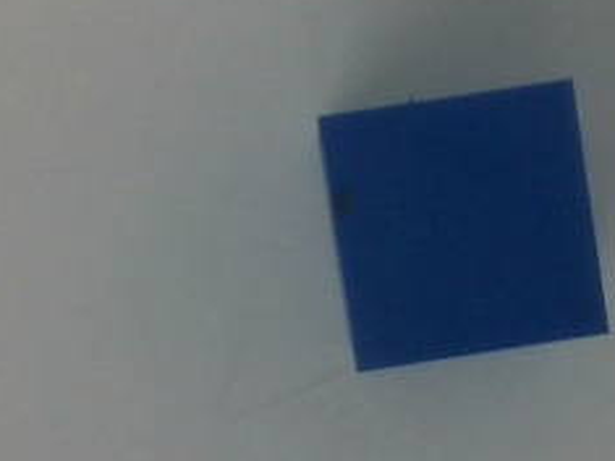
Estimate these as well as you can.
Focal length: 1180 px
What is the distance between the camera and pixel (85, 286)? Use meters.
It's 0.276 meters away.

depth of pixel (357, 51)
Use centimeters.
27.8 centimeters from the camera.

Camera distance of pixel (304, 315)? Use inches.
Around 10.9 inches.

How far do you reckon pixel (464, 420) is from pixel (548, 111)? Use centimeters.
Approximately 8.4 centimeters.

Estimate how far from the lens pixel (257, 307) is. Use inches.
Close to 10.9 inches.

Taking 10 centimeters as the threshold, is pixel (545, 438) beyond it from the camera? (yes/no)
yes

